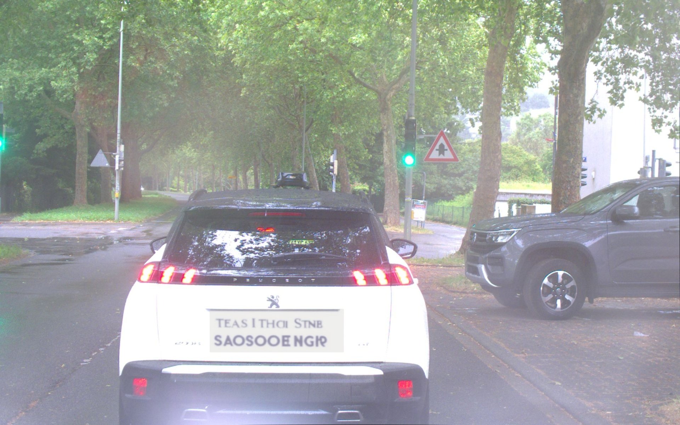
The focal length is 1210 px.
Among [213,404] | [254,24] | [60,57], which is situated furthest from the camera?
[60,57]

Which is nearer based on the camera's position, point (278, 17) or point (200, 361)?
point (200, 361)

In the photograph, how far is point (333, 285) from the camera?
6.44 metres

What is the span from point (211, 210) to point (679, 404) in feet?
13.9

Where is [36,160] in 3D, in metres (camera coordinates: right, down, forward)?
(-17.85, -2.83, 71.88)

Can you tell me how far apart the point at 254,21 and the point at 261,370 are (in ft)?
153

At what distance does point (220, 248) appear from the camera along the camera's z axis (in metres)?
6.42

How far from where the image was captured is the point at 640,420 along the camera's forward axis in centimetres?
827

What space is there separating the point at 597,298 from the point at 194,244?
9.49 m

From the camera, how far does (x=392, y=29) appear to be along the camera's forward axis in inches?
1400

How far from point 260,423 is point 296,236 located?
3.20 ft

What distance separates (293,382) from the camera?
625 cm

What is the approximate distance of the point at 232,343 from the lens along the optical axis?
6154 millimetres

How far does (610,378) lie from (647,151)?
44.1 metres

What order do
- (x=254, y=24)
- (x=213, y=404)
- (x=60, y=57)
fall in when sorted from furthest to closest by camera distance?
1. (x=60, y=57)
2. (x=254, y=24)
3. (x=213, y=404)

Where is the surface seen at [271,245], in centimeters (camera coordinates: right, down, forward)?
(-35, 19, 635)

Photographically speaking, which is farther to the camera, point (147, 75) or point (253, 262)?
point (147, 75)

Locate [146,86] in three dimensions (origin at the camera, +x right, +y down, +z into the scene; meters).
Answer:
(-8.99, -5.70, 57.14)

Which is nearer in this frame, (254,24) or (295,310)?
(295,310)

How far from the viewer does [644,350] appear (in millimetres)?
12289

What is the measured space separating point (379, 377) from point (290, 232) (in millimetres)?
889

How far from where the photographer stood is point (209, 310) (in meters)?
6.36

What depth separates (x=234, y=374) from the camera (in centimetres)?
637
